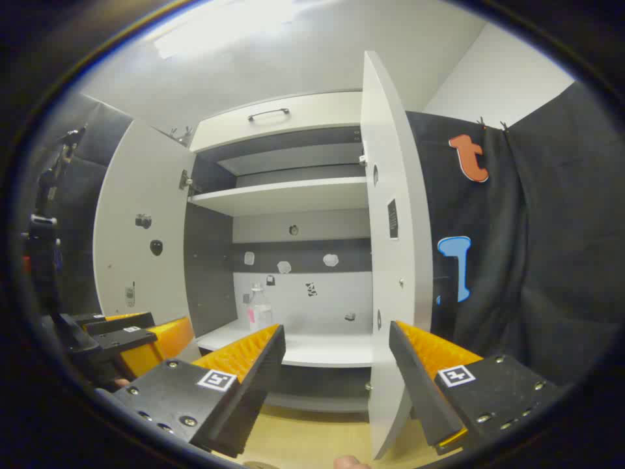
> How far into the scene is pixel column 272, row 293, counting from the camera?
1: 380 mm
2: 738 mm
2
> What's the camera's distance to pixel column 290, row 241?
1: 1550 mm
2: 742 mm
2
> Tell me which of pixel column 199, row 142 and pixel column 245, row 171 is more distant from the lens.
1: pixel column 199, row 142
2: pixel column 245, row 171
2
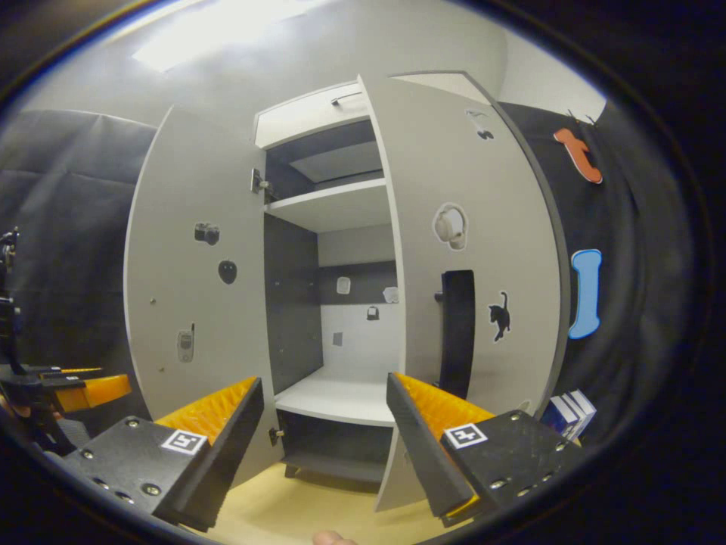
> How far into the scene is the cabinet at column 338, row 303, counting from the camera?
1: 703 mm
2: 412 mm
1
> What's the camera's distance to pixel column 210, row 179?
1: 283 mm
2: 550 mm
1
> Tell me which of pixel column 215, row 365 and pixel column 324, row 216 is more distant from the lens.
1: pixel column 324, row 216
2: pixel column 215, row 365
1
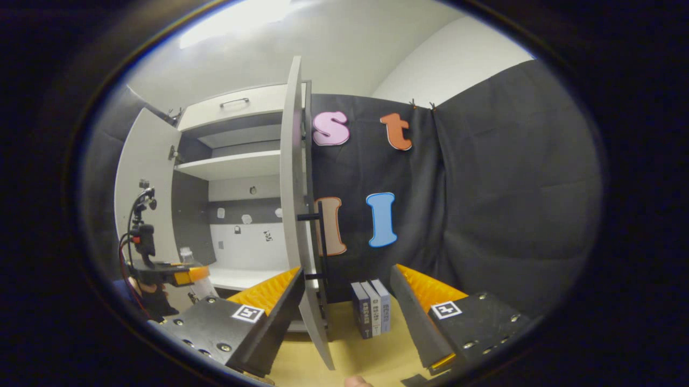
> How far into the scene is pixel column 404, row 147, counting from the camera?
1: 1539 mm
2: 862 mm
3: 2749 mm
2
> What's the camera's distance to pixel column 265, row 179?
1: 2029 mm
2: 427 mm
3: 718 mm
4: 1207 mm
3
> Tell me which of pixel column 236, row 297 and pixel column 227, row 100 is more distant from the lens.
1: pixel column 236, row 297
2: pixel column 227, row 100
2
